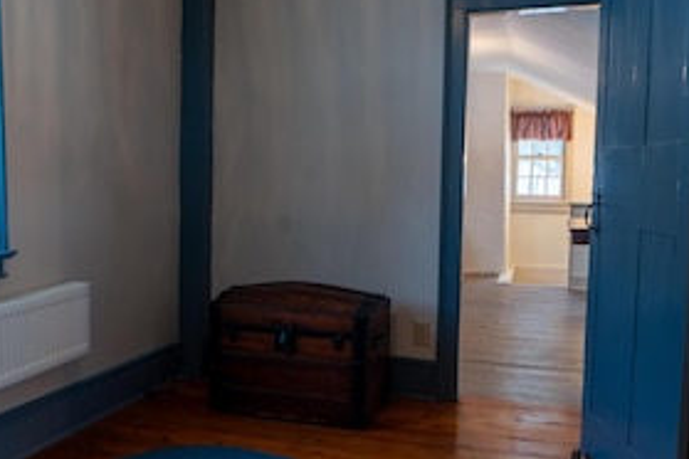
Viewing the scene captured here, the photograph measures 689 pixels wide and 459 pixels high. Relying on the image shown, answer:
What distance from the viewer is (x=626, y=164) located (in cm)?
235

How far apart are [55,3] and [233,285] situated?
5.57 feet

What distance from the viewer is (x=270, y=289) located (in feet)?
10.9

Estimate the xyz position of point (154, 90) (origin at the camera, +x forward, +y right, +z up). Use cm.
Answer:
(334, -96, 71)

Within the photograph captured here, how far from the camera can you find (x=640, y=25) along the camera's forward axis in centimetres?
224

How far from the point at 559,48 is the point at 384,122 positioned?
284 cm

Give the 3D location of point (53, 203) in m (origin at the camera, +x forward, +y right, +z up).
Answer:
(2.70, -1.19, 0.11)

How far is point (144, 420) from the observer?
3048 millimetres

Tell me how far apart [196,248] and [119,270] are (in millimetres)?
547

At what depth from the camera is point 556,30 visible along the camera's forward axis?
4.91 metres

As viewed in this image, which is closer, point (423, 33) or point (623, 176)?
point (623, 176)

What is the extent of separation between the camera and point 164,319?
139 inches

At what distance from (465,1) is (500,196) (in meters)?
4.64

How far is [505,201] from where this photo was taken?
783cm

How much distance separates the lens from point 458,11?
10.7ft

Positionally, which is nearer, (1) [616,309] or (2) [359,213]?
(1) [616,309]

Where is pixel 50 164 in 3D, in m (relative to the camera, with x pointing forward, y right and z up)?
(2.67, -1.19, 0.27)

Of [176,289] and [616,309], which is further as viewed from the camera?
[176,289]

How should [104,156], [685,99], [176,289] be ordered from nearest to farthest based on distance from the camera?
1. [685,99]
2. [104,156]
3. [176,289]

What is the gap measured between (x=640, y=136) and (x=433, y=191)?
1.25 metres

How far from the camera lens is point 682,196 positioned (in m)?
1.97

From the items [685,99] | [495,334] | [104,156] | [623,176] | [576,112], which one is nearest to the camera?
[685,99]

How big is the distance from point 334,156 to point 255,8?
2.90ft
